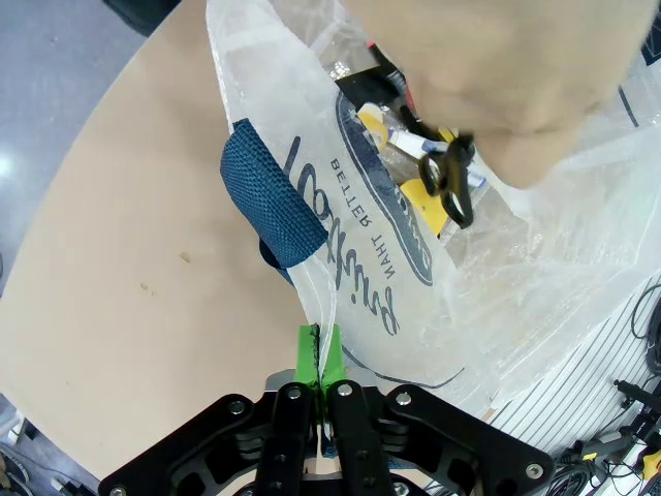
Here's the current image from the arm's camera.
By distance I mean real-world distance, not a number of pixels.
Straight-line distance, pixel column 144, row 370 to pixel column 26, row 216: 134 cm.
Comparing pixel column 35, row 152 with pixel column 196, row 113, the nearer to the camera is pixel column 196, row 113.
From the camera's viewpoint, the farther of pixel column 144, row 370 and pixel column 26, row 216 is pixel column 26, row 216.
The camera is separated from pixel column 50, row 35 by 108 cm.
